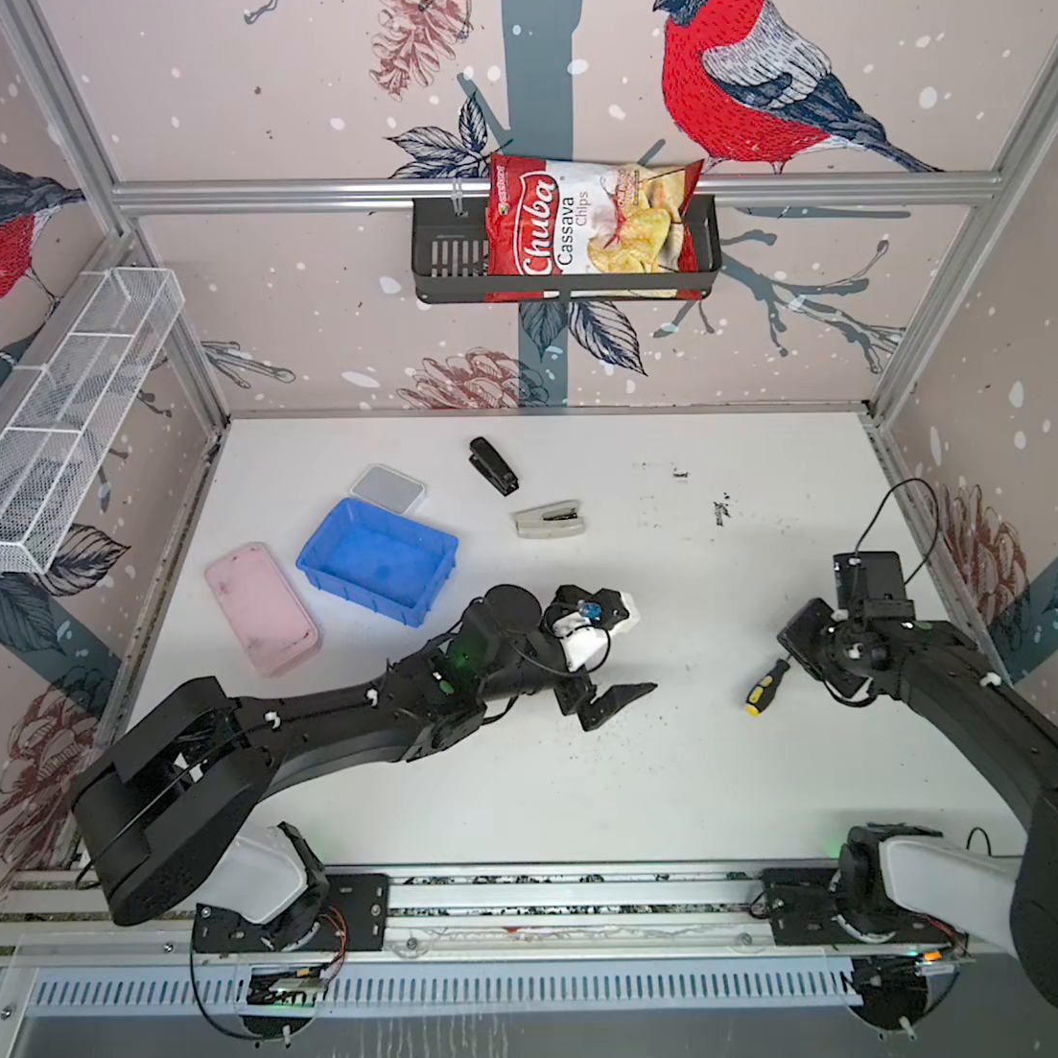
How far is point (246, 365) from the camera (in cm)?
120.0
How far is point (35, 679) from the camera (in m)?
0.830
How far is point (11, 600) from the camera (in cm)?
78.5
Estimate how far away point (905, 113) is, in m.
0.898
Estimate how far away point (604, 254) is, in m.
0.898
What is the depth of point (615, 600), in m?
0.672
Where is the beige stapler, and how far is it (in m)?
(552, 519), 1.057 m
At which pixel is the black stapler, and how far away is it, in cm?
(483, 455), 112.5 cm
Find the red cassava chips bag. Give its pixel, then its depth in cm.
(548, 216), 89.0 cm
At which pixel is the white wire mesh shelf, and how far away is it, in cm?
(3, 523), 69.9 cm
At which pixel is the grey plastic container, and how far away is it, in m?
(387, 486), 1.112 m
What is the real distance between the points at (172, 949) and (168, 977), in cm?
2.5
